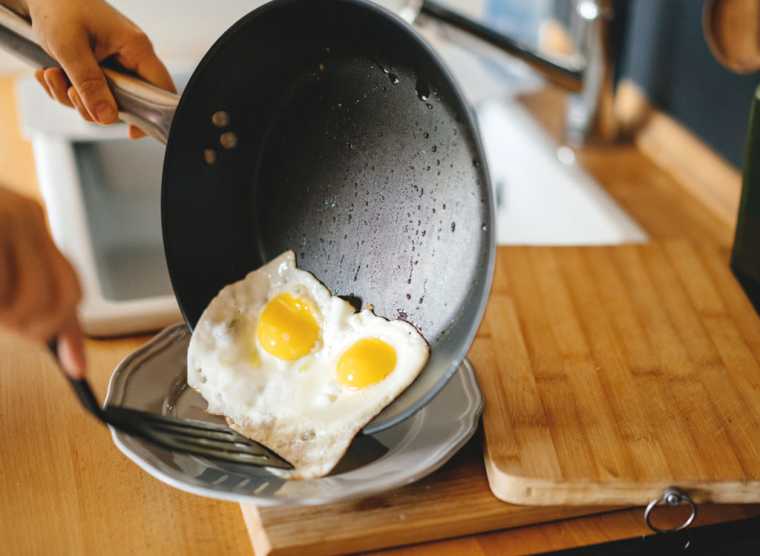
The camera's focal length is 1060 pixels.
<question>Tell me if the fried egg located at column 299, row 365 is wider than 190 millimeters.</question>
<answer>No.</answer>
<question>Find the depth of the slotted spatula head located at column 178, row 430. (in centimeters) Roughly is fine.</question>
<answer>65 centimeters from the camera.</answer>
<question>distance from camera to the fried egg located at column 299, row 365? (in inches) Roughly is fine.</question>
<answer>Roughly 28 inches from the viewpoint.</answer>
